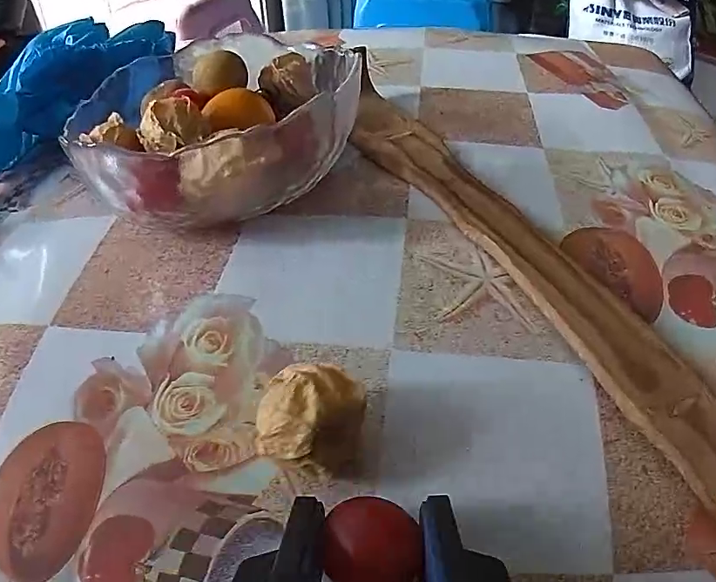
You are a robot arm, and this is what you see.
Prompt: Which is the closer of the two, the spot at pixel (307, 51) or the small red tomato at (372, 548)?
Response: the small red tomato at (372, 548)

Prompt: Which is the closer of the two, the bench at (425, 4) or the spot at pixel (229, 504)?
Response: the spot at pixel (229, 504)

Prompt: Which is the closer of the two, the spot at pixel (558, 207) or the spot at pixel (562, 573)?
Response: the spot at pixel (562, 573)

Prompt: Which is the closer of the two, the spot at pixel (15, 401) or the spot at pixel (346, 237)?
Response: the spot at pixel (15, 401)

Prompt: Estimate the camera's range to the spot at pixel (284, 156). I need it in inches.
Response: 7.2 inches

